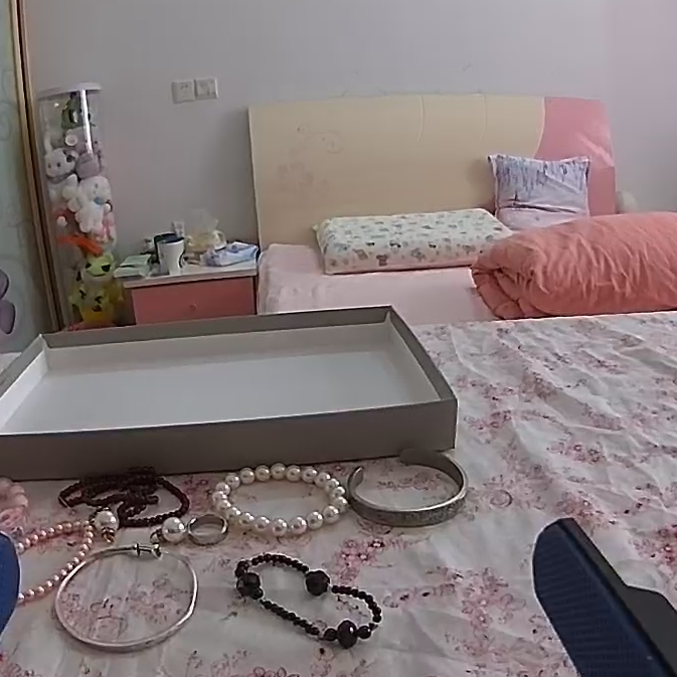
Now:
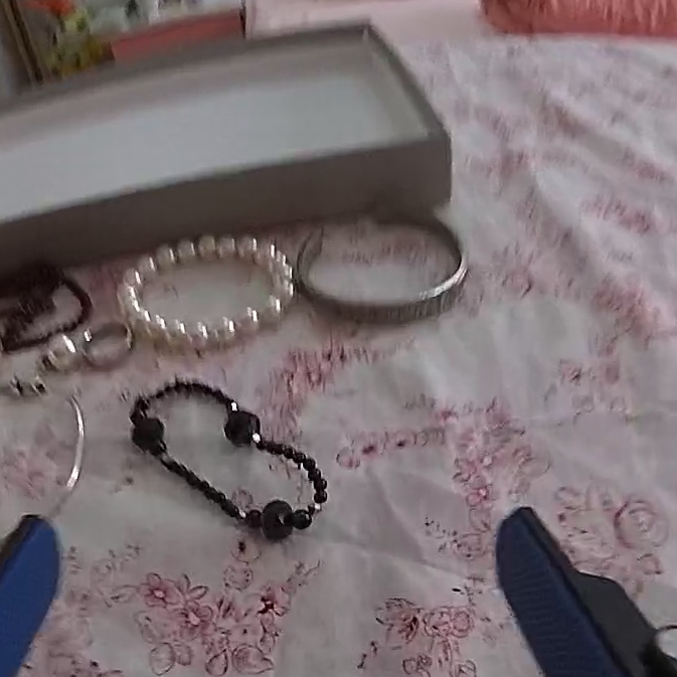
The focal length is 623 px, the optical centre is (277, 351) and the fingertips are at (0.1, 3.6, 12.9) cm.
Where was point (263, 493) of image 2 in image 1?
[335, 620]
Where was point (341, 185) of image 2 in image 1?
[375, 435]
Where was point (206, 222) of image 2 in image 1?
[274, 453]
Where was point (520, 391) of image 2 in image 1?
[504, 563]
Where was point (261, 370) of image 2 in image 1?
[324, 552]
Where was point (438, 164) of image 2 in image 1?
[446, 421]
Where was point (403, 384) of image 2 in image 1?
[425, 561]
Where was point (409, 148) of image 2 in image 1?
[425, 408]
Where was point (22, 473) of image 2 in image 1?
[146, 605]
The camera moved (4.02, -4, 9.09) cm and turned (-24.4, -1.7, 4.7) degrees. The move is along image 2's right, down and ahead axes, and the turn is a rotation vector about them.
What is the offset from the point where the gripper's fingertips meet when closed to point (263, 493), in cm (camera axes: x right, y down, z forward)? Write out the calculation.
Match in image 1: (335, 620)
Lens distortion: too large to triangulate
Estimated depth ≈ 17.6 cm
Right of the camera = (x - centre x) * depth / focal length = (263 - 277) * 17.6 / 623 = -0.4 cm
Down from the camera = (y - centre y) * depth / focal length = (493 - 351) * 17.6 / 623 = 4.0 cm
From the fingertips = (right, down, depth) - fingertips = (-0.4, 4.0, 17.6) - (0.1, 3.6, 12.9) = (-0.5, 0.4, 4.7) cm
Between the fingers? no
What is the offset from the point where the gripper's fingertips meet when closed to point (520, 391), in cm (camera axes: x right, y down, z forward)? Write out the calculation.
Match in image 1: (504, 563)
Lens distortion: too large to triangulate
Estimated depth ≈ 18.5 cm
Right of the camera ≈ 7.6 cm
Down from the camera ≈ 1.3 cm
From the fingertips = (right, down, depth) - fingertips = (7.6, 1.3, 18.5) - (0.1, 3.6, 12.9) = (7.5, -2.3, 5.6) cm
Between the fingers? no
